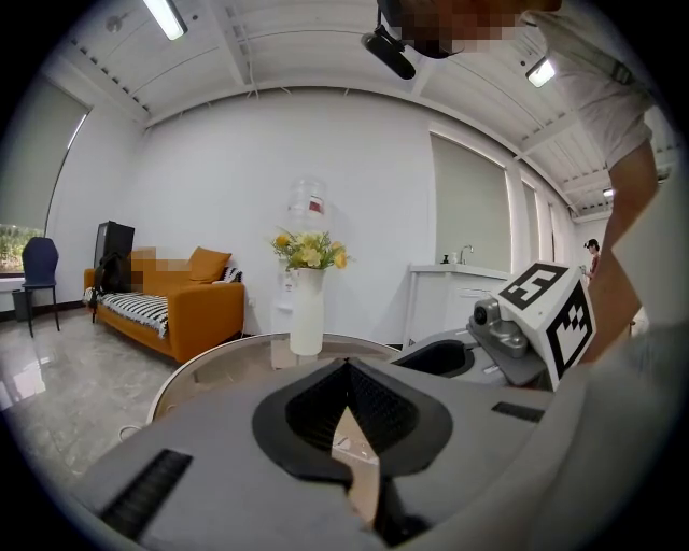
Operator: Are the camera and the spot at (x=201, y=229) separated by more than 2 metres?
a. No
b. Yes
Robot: a
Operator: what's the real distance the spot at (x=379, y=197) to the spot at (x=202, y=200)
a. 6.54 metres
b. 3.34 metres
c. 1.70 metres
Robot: c
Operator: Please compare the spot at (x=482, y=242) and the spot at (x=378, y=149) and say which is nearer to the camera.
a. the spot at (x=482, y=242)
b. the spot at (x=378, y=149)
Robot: b
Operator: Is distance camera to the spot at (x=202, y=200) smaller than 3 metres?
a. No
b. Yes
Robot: b
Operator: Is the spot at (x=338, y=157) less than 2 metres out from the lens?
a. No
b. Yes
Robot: b
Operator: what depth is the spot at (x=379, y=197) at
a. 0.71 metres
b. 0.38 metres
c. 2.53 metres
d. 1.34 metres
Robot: d
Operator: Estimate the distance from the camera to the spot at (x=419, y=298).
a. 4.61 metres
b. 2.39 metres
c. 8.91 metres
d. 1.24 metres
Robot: d
